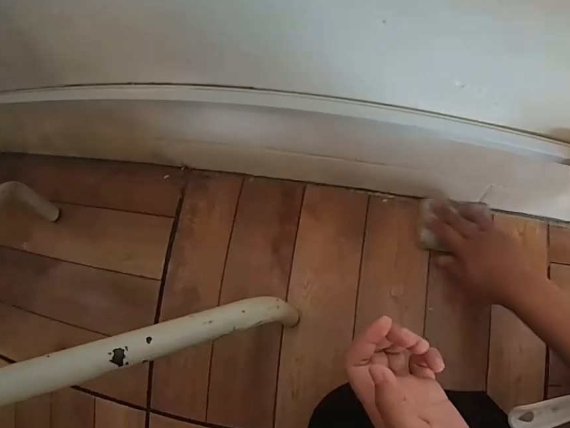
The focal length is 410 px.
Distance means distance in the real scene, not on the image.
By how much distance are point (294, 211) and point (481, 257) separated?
0.23 metres

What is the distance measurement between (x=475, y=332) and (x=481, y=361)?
36 millimetres

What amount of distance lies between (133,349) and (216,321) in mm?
74

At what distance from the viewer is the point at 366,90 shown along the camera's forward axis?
0.34m

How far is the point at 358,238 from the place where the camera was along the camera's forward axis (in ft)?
1.62

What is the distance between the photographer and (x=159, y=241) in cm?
51.8

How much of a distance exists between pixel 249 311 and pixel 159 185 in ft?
0.92

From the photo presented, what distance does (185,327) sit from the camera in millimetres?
289

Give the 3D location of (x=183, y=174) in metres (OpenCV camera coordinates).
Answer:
(-0.141, -0.054, 0.545)

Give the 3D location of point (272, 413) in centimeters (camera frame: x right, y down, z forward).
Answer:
(-2.7, 22.5, 43.2)

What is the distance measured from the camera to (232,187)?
534 mm

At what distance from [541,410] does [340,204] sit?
337mm

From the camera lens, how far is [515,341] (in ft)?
1.38

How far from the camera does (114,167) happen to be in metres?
0.55

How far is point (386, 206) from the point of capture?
0.50m

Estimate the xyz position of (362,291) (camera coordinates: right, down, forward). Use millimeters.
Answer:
(90, 91, 467)

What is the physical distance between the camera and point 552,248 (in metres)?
0.45
